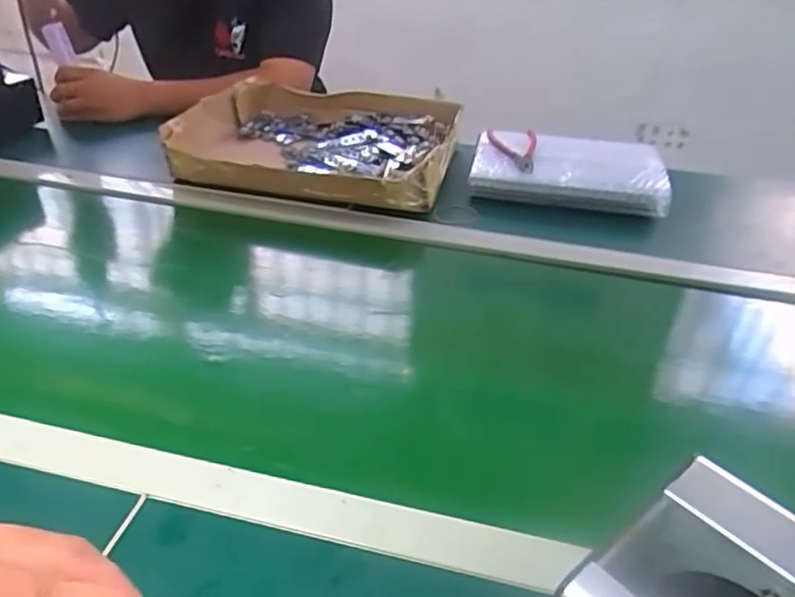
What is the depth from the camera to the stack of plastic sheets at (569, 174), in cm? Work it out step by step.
Edge pixels: (471, 162), (670, 184)
Actual size parallel to the image plane ≈ 29.6 cm
Size in the image = √((670 - 471)² + (184 - 162)²) = 200 px
Focal length ≈ 650 px
Depth = focal length × actual size / size in the image = 650 × 29.6 / 200 = 96.2 cm
